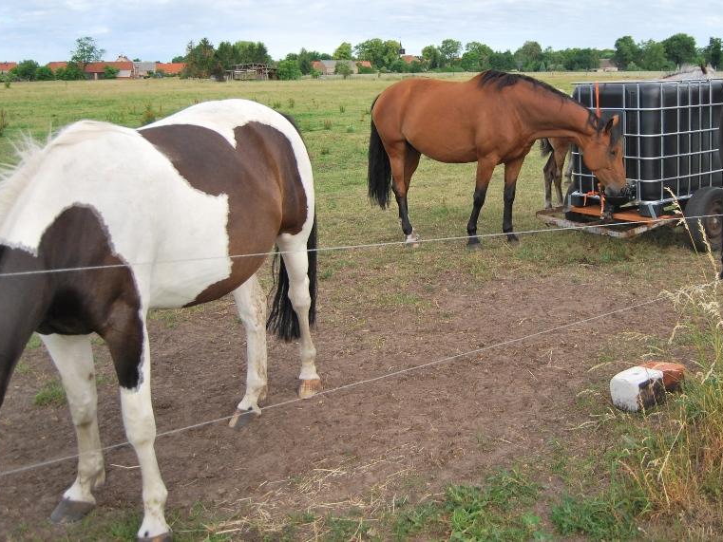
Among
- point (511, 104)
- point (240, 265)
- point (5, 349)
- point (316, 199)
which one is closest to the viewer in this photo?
point (5, 349)

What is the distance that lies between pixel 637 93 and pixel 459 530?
18.5 ft

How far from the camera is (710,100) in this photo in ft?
24.8

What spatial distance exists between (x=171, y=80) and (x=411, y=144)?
57910 mm

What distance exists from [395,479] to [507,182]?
5158mm

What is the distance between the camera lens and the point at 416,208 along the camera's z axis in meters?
10.2

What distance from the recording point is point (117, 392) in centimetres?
480

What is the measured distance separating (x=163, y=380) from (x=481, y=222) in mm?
5373

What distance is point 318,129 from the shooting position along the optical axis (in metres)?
19.4

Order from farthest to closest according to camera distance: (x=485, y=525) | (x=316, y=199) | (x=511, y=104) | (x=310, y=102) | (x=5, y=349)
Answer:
1. (x=310, y=102)
2. (x=316, y=199)
3. (x=511, y=104)
4. (x=485, y=525)
5. (x=5, y=349)

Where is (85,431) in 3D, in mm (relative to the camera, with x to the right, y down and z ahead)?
(-1419, 824, 3533)

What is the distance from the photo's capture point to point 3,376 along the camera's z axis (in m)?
2.61

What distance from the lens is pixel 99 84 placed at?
5127cm

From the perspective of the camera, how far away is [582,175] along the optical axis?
309 inches

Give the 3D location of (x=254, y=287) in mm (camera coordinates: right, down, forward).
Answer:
(-698, 105, 4496)

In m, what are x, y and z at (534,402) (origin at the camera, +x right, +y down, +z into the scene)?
(1.06, 0.81, 4.28)

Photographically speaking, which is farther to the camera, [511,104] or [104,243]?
[511,104]

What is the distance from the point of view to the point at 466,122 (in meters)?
7.91

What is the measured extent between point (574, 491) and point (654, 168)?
194 inches

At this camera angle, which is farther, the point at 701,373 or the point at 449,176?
the point at 449,176

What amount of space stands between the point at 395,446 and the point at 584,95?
5493 mm

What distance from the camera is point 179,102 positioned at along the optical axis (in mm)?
27479

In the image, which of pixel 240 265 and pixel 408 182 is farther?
pixel 408 182
